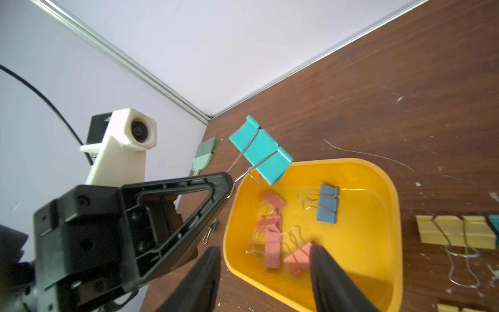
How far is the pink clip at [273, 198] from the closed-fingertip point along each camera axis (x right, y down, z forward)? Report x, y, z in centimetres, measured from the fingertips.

(3.3, 2.5, 24.7)

